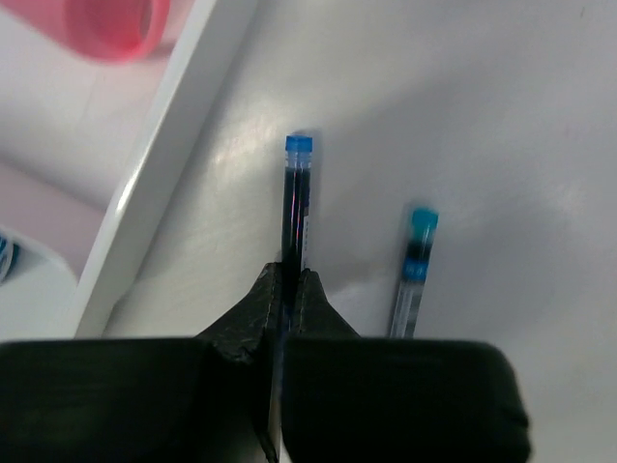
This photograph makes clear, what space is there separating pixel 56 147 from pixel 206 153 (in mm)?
55

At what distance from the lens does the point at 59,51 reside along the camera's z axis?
130 mm

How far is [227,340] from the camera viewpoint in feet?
0.25

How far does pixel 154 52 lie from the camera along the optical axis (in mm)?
130

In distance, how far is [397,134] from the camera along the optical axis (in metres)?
0.14

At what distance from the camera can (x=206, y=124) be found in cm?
13.8

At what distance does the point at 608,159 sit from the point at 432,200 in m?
0.07

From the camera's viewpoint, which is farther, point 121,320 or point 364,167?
point 121,320

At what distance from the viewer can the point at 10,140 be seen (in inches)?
5.47

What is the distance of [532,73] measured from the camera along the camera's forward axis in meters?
0.13

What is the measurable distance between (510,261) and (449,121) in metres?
0.06

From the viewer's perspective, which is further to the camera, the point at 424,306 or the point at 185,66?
the point at 424,306

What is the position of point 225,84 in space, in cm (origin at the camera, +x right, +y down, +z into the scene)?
(-2.9, -5.2, 13.4)

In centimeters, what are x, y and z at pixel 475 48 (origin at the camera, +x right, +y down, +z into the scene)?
(5.7, -6.3, 12.9)

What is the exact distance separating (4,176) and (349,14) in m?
0.14

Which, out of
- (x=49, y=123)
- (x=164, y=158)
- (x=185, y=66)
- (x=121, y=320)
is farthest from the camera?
(x=121, y=320)

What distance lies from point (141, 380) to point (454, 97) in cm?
13.6

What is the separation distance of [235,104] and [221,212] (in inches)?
1.60

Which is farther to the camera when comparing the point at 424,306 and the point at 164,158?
the point at 424,306

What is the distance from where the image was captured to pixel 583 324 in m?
0.16

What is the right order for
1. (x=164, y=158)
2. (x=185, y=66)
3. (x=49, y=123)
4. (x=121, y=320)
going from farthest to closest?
(x=121, y=320) → (x=49, y=123) → (x=164, y=158) → (x=185, y=66)

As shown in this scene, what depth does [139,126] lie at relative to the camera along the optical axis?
0.14 m

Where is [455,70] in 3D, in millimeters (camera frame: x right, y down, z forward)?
(51, -56, 131)
